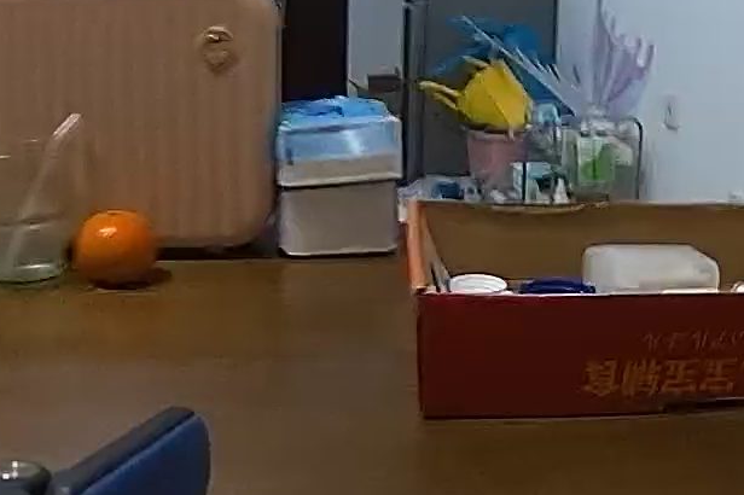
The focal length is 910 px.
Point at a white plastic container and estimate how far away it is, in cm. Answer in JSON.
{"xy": [650, 267], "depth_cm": 62.6}
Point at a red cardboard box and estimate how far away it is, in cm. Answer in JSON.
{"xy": [686, 355], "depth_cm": 46.9}
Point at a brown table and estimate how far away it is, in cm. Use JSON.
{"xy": [288, 427], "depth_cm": 44.4}
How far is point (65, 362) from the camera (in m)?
0.499
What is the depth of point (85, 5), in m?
0.665
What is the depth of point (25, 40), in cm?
65.7
